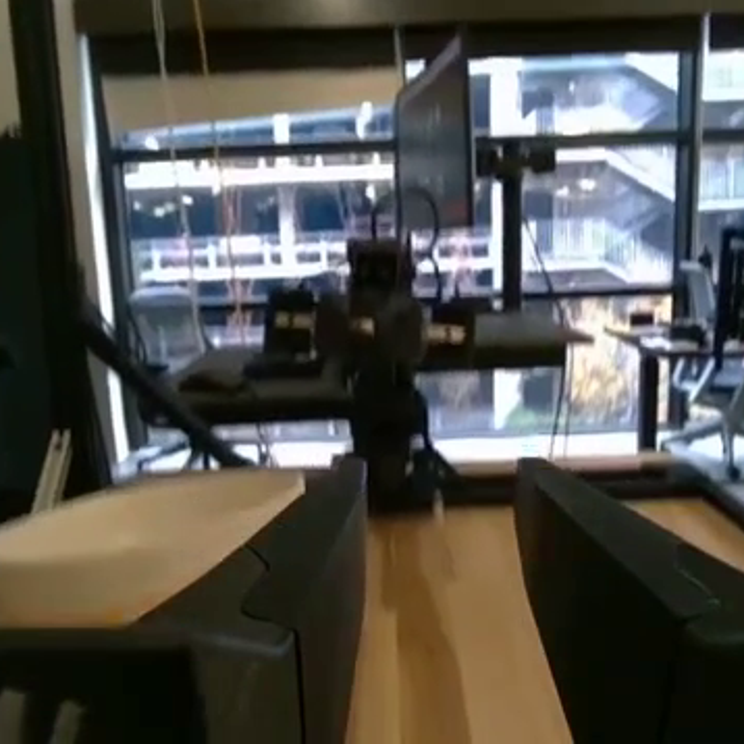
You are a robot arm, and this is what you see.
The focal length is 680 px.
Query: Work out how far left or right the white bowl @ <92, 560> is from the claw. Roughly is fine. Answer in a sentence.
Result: For the fingers to line up with the white bowl, the hand should shift 122 mm to the left.
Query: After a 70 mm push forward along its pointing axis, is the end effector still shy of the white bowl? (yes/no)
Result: Yes
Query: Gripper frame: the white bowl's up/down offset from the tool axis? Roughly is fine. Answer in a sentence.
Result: The end-effector-frame vertical offset from the gripper line to the white bowl comes out to 101 mm down.
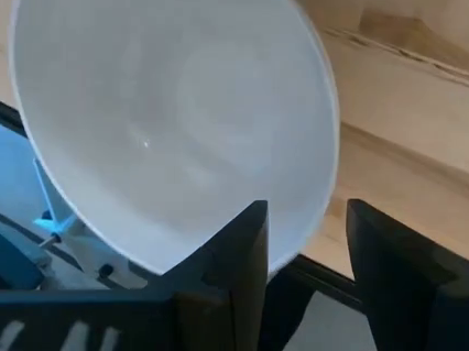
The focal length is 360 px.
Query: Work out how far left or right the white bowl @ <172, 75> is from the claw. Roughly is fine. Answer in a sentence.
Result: For the fingers to line up with the white bowl, the hand should shift 68 mm to the left.
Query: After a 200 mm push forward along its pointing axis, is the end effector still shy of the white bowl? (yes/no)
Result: No
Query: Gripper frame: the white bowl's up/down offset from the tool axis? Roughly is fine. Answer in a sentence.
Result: The end-effector-frame vertical offset from the gripper line to the white bowl comes out to 27 mm up.
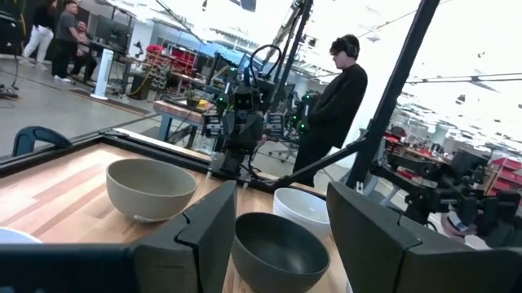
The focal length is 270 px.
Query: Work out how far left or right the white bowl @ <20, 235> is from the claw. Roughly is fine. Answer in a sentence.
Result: For the fingers to line up with the white bowl @ <20, 235>, the hand should shift 241 mm to the left.
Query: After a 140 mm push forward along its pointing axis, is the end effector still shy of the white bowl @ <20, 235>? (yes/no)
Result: No
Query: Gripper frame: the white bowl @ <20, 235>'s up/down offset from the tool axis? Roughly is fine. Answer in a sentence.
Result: The end-effector-frame vertical offset from the gripper line to the white bowl @ <20, 235> comes out to 108 mm down.
